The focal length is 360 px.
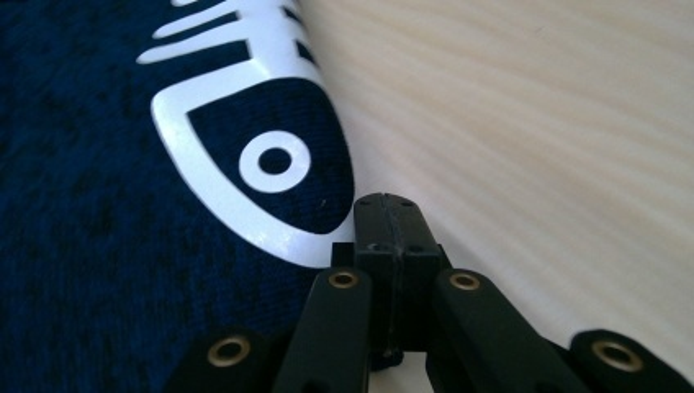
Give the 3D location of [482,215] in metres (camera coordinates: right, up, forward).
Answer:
(0.049, -0.007, 0.128)

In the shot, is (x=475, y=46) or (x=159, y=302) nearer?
(x=159, y=302)

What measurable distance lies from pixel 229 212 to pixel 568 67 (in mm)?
149

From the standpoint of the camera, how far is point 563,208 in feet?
0.41

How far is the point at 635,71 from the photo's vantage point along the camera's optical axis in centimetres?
14.6

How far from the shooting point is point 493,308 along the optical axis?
0.07m

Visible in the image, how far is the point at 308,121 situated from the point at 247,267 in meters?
0.06

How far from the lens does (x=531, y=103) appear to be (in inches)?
5.68

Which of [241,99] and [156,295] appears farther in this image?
[241,99]

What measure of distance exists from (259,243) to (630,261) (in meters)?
0.12

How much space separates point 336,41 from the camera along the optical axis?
169 mm

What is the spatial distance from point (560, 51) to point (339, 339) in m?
0.16

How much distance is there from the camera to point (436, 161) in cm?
13.8

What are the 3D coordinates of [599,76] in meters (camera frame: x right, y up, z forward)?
(0.105, 0.050, 0.146)

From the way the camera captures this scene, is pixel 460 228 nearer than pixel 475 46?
Yes

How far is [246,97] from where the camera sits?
0.15 m

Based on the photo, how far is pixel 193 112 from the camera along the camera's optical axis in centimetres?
15.0

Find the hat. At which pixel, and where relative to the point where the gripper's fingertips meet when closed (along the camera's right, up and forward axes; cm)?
(105, 203), offset (-9.5, 0.4, 1.5)
